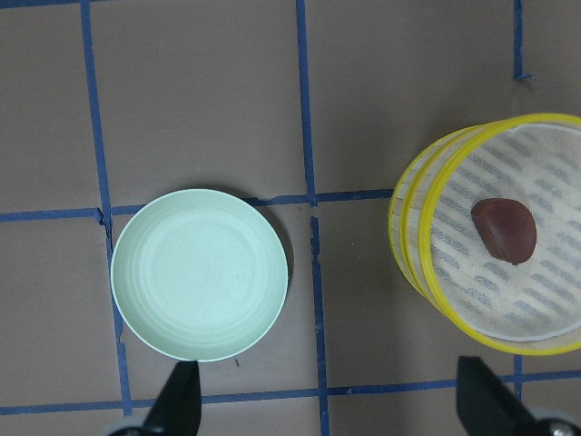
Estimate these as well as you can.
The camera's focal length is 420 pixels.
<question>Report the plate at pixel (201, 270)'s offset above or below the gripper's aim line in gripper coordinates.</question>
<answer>down by 1.6 inches</answer>
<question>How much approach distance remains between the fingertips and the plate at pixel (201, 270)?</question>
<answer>13.3 inches</answer>
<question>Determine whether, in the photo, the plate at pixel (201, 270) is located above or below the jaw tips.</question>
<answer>above</answer>
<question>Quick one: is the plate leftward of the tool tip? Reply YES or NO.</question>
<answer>YES</answer>
